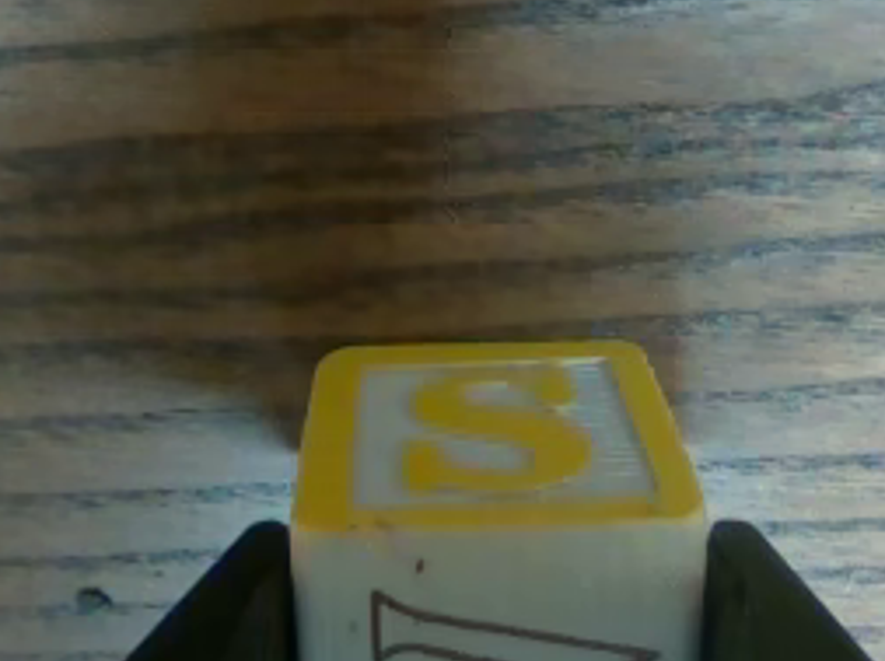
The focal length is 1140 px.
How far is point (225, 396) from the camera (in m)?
0.107
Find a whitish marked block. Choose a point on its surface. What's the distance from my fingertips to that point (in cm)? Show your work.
Where the fingertips would meet: pixel (472, 587), depth ≈ 9.5 cm
Whitish marked block: pixel (498, 508), depth ≈ 8.1 cm
Ahead = object depth - fingertip depth = 8.1 - 9.5 = -1.4 cm
Right of the fingertips ≈ 0.2 cm
Down from the fingertips ≈ -1.1 cm
Distance = √(ahead² + right² + down²) = √((-1.4)² + 0.2² + (-1.1)²) = 1.8 cm
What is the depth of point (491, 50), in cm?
9.8
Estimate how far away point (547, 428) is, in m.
0.091
